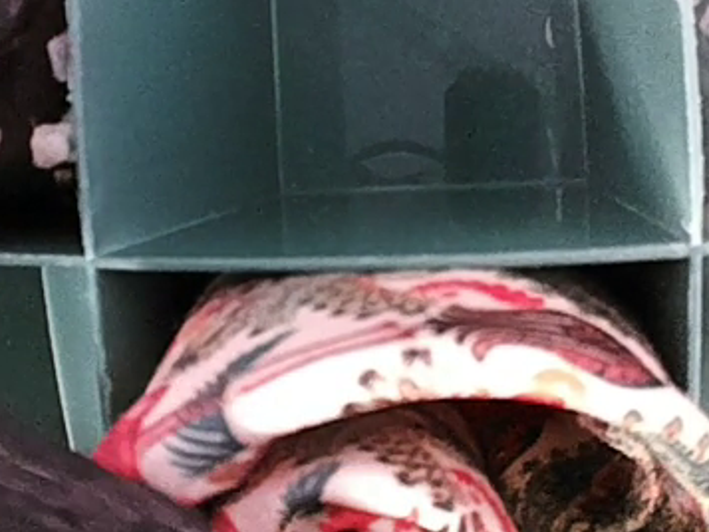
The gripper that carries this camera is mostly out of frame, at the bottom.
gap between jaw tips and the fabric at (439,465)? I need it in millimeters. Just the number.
48
